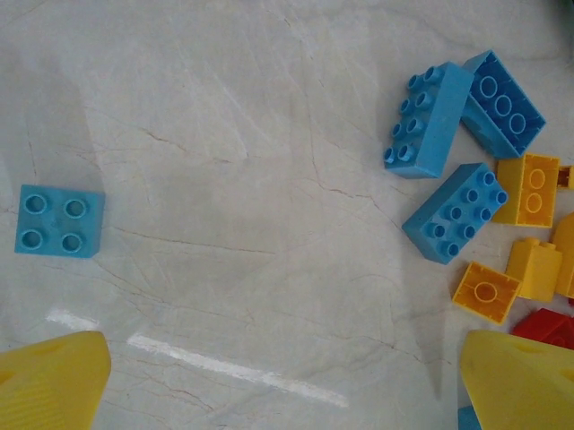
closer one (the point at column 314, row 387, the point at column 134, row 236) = The point at column 134, row 236
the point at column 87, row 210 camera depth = 16.4 cm
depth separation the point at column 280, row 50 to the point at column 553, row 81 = 5.4 cm
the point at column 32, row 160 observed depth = 17.4 cm
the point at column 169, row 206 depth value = 19.2 cm
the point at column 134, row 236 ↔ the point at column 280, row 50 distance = 13.2 cm
